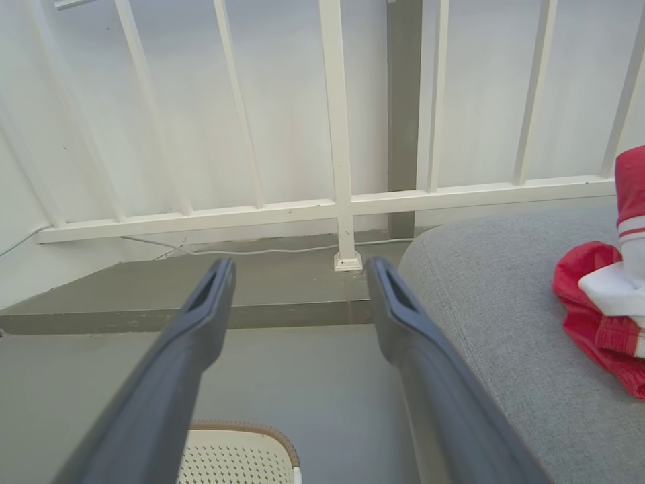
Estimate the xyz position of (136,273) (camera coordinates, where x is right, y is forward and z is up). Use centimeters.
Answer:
(-54.8, 92.0, -9.5)

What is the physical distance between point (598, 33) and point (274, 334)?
3.185 feet

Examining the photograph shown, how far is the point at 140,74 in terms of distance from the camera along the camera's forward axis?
2.082 ft

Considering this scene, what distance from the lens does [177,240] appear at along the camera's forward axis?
1.04 metres

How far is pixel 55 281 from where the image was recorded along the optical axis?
0.88 metres

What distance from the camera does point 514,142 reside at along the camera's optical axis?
35.70 inches

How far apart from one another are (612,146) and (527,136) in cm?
17.8

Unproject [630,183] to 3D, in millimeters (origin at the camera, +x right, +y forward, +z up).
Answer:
(226, 256, 43)

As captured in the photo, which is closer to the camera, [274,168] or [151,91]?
[151,91]

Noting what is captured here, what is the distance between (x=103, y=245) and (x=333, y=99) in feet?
2.63

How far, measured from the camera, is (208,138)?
0.93 meters

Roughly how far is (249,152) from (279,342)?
43.1 centimetres

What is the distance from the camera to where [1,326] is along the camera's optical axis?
808mm

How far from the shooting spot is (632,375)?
0.22 m

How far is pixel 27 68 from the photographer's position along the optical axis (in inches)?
26.88

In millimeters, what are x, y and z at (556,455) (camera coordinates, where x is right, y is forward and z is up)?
(150, 219, -137)

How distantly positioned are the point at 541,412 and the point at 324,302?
0.52 metres

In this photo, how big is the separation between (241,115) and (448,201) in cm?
48.5

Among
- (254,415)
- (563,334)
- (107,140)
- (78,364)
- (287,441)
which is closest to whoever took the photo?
(563,334)

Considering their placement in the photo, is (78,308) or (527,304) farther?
(78,308)

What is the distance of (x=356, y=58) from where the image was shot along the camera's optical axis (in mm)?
830

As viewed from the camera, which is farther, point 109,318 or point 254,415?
point 109,318

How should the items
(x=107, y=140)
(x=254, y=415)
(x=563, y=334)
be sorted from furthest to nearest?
(x=107, y=140) → (x=254, y=415) → (x=563, y=334)
